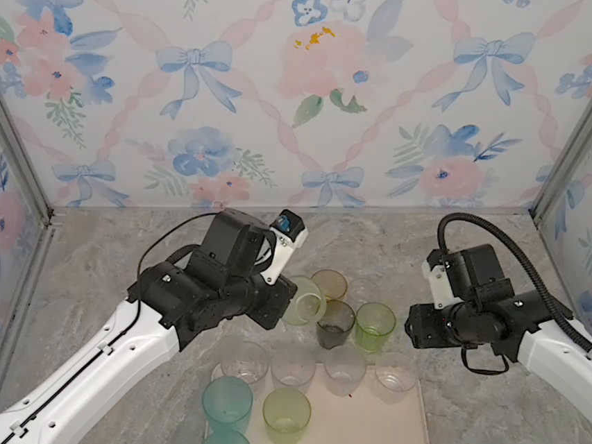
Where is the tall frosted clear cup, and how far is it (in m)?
(293, 364), 0.936 m
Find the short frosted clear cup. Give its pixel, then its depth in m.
(344, 367), 0.949 m
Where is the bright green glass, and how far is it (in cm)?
(370, 326), 102.9 cm
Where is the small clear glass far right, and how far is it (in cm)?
(394, 374), 94.7 cm
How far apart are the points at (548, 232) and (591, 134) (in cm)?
27.3
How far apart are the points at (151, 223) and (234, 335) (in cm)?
36.9
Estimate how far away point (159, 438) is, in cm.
89.5
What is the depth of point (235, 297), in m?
0.606
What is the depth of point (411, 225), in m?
1.229
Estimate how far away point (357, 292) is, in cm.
107.3
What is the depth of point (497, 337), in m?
0.598
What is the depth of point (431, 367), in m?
0.989
